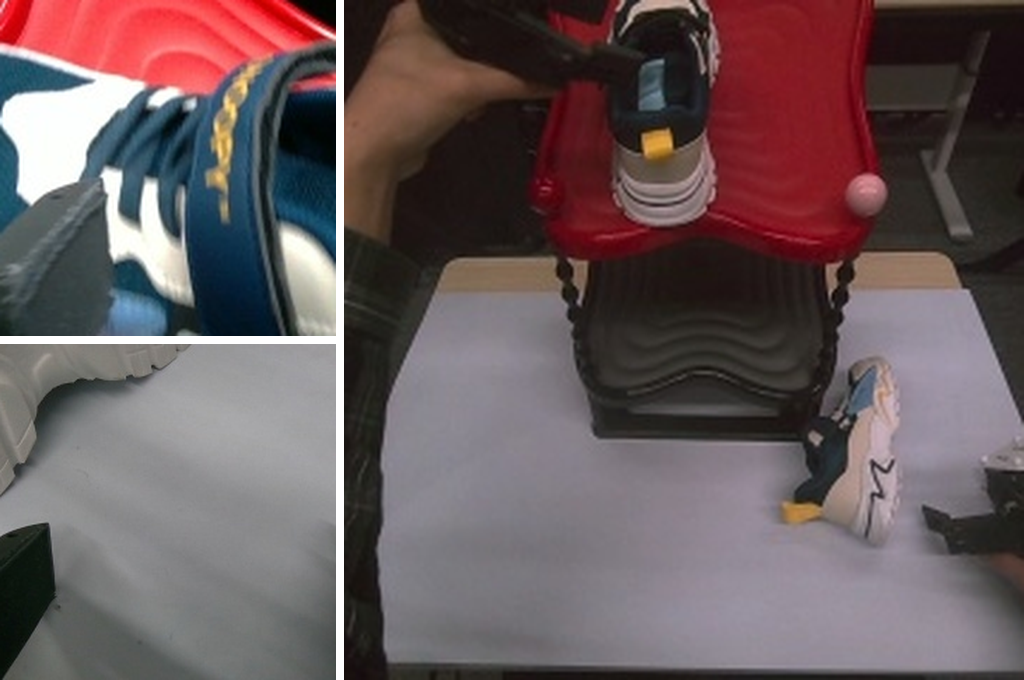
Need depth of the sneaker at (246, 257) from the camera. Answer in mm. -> 104 millimeters
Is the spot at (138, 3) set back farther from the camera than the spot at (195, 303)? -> yes
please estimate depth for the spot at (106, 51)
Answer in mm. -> 251 millimeters
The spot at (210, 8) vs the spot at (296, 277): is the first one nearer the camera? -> no
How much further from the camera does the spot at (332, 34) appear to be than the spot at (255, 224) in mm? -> 172 millimeters
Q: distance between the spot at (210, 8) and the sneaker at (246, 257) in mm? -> 206 millimeters
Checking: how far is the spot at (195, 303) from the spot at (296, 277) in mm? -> 24 millimeters
